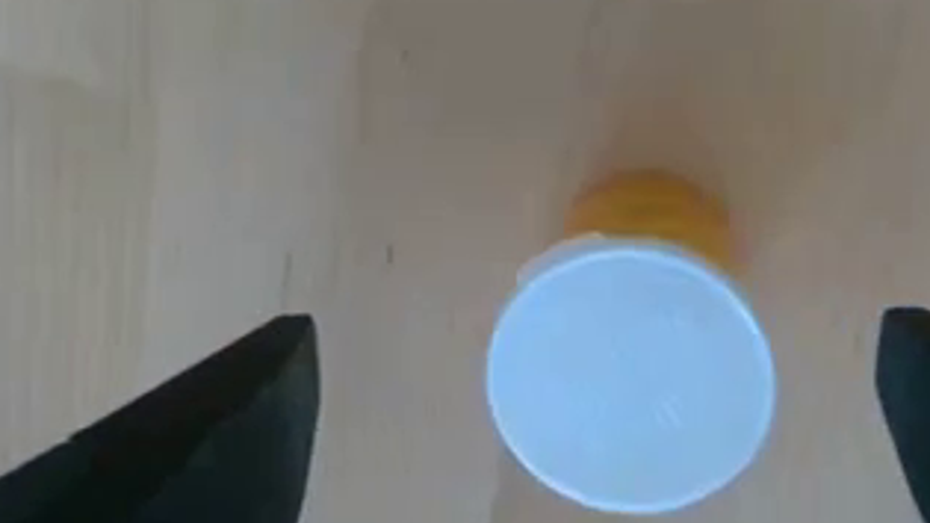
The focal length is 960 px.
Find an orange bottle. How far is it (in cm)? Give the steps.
Position in the image: (633, 359)
Opposite edges: (487, 390), (752, 308)
Apparent size = √((752 - 487)² + (390 - 308)²) = 277 px
Actual size ≈ 4.4 cm
Depth = focal length × actual size / apparent size = 960 × 4.4 / 277 = 15.2 cm
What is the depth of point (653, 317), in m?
0.15
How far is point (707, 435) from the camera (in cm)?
15.0
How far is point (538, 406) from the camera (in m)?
0.15
